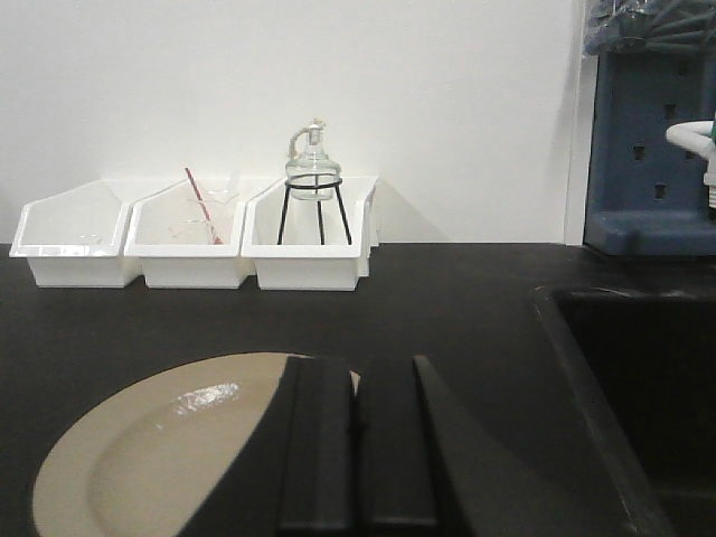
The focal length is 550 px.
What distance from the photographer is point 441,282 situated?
731mm

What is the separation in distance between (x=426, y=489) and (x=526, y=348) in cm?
50.2

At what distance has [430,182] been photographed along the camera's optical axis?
87.0 cm

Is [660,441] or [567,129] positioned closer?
[660,441]

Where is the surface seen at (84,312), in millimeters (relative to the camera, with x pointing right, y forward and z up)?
(-334, 685, -72)

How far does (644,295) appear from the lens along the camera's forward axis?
25.92 inches

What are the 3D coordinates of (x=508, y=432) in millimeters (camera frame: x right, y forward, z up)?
(116, 427, -137)

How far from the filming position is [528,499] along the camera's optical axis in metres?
0.070

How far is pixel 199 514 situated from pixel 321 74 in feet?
2.719

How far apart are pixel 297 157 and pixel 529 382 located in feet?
1.410

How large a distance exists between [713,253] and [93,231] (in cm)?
89.8

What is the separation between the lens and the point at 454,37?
80.0 centimetres

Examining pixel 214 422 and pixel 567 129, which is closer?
pixel 214 422

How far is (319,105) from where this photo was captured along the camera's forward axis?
0.856 metres

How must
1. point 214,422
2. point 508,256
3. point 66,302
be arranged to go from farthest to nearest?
1. point 508,256
2. point 66,302
3. point 214,422

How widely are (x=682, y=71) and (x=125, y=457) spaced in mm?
791

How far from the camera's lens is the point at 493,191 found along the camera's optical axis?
86.0 centimetres

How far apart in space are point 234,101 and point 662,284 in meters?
0.658

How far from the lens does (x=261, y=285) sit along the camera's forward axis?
2.395 feet

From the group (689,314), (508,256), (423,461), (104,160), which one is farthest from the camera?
(104,160)

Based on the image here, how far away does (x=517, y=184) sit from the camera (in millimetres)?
851

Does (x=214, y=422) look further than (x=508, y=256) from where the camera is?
No

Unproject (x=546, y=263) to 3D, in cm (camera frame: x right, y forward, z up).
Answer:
(26.6, 77.9, -1.4)
